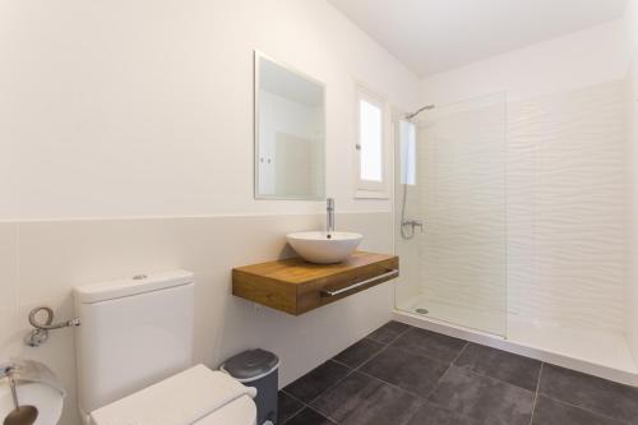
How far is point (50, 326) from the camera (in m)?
0.979
